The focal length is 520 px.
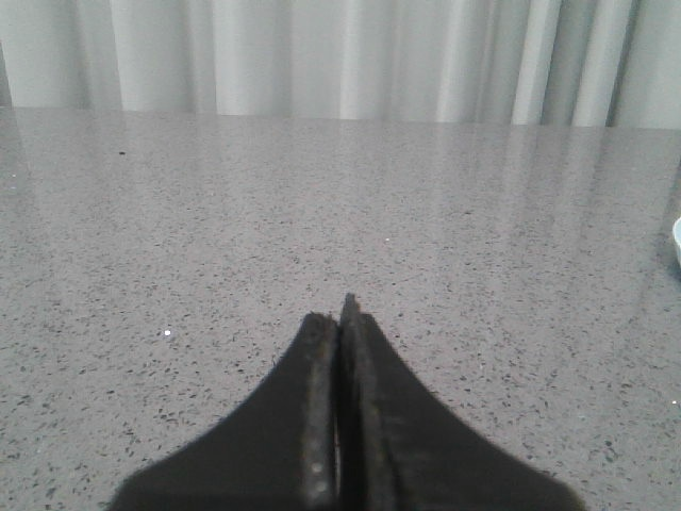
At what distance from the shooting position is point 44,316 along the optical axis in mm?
269

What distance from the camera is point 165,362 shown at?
0.779 feet

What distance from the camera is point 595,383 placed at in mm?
232

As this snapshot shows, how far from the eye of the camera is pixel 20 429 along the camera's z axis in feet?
0.654

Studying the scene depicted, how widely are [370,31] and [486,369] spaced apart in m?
0.560

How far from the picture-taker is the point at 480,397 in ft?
0.728

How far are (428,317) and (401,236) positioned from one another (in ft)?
0.337

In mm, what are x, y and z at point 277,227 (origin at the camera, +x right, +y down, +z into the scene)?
(-47, -3, 380)

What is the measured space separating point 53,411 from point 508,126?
64.9cm

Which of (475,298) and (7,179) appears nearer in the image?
(475,298)

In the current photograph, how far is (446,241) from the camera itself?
0.365 m

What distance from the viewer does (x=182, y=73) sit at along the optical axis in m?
0.736

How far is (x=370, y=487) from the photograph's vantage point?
70 mm

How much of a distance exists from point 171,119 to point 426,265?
1.608 feet

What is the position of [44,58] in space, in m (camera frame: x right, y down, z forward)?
(-0.401, -0.235, 0.711)

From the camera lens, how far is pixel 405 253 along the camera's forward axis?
345 millimetres

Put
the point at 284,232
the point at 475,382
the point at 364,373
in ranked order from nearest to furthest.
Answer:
the point at 364,373 → the point at 475,382 → the point at 284,232

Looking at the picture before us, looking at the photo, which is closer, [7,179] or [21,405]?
[21,405]

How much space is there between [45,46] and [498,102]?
621mm

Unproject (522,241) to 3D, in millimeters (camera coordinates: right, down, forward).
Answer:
(128, 6, 368)

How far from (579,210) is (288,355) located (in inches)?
15.23

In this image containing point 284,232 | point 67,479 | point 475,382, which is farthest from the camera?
point 284,232

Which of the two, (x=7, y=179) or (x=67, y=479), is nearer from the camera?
(x=67, y=479)
